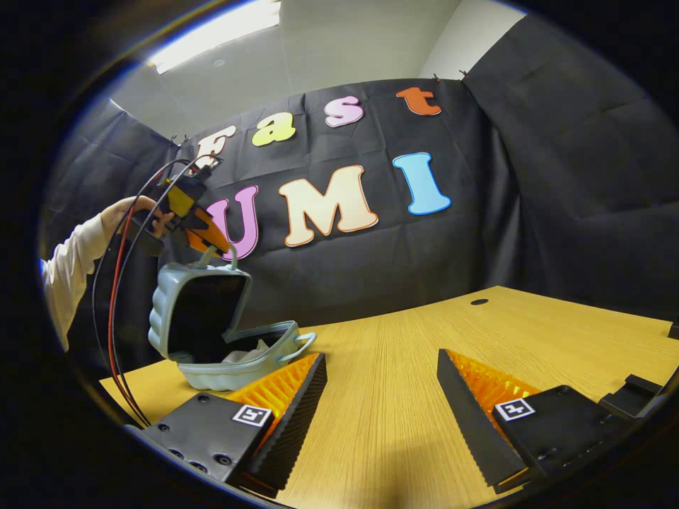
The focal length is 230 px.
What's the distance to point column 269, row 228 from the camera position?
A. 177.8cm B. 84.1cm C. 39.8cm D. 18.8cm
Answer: B. 84.1cm
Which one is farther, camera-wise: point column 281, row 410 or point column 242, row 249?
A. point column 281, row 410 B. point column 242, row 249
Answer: B. point column 242, row 249
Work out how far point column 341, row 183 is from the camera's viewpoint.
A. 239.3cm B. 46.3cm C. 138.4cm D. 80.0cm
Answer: D. 80.0cm
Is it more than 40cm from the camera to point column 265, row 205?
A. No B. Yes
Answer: B. Yes
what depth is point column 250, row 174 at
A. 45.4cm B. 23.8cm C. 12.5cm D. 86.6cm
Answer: D. 86.6cm
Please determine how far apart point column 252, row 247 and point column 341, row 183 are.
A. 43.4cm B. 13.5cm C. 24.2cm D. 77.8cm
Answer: A. 43.4cm
